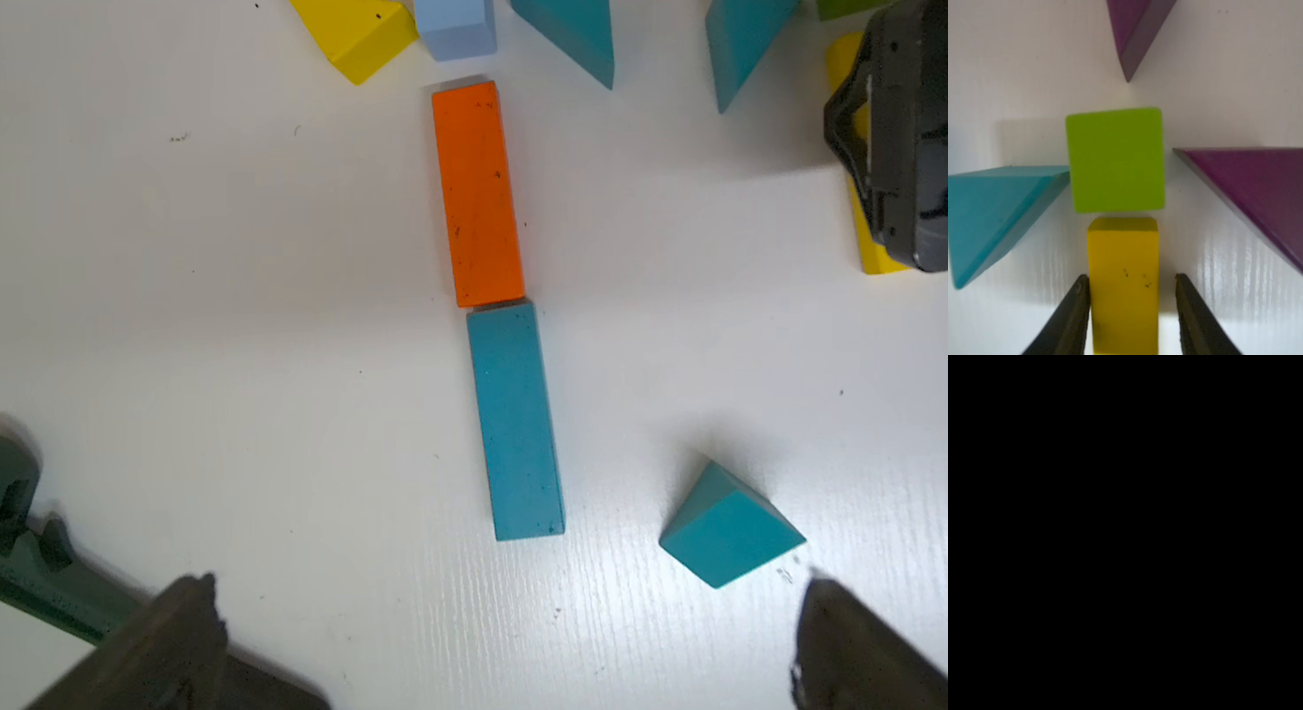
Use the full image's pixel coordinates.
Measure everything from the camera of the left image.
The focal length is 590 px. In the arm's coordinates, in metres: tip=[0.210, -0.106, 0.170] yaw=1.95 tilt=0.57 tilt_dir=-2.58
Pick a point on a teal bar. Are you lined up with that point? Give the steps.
Teal bar: pixel (513, 422)
Where the gripper would land: (548, 441)
Offset right in the image: about -0.014 m
Offset up in the image: about 0.006 m
Image right, in the arm's axes = (cos(yaw), sin(yaw)) = (cos(1.95), sin(1.95)) = (-0.370, 0.929)
Image up, in the arm's axes = (-sin(yaw), cos(yaw)) = (-0.929, -0.370)
Move = offset right * image right + offset up * image up = -0.014 * (-0.370, 0.929) + 0.006 * (-0.929, -0.370) = (0.000, -0.015) m
Goal = tip + move = (0.210, -0.106) + (0.000, -0.015) = (0.210, -0.121) m
Distance to move = sqrt(0.000^2 + (-0.015)^2) = 0.015 m
Lined up (within 0.02 m)? 0.015 < 0.02, so yes
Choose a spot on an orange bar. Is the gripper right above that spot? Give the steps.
Orange bar: pixel (478, 192)
Where the gripper would land: (548, 441)
Offset right in the image: about -0.029 m
Offset up in the image: about 0.098 m
Image right, in the arm's axes = (cos(yaw), sin(yaw)) = (cos(1.95), sin(1.95)) = (-0.370, 0.929)
Image up, in the arm's axes = (-sin(yaw), cos(yaw)) = (-0.929, -0.370)
Move = offset right * image right + offset up * image up = -0.029 * (-0.370, 0.929) + 0.098 * (-0.929, -0.370) = (-0.080, -0.063) m
Goal = tip + move = (0.210, -0.106) + (-0.080, -0.063) = (0.130, -0.169) m
Distance to move = sqrt((-0.080)^2 + (-0.063)^2) = 0.102 m
Lined up (within 0.02 m)? 0.102 >= 0.02, so no
